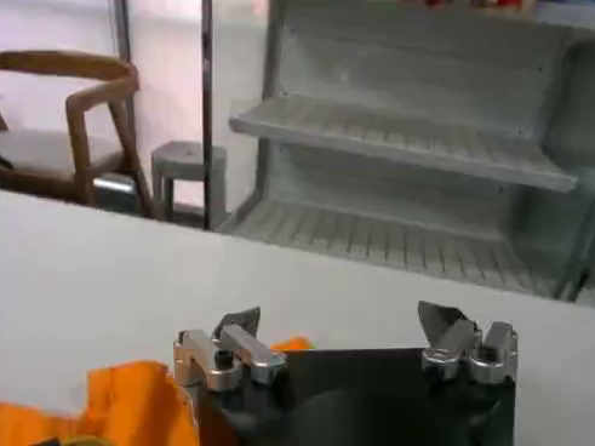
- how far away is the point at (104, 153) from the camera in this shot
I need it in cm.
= 147.7
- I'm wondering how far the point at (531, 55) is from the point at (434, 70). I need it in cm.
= 28.4
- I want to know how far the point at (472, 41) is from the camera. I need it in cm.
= 117.1
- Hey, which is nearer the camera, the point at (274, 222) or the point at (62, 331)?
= point at (62, 331)
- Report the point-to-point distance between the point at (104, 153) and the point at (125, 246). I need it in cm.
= 124.6
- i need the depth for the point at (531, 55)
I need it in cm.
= 114.3
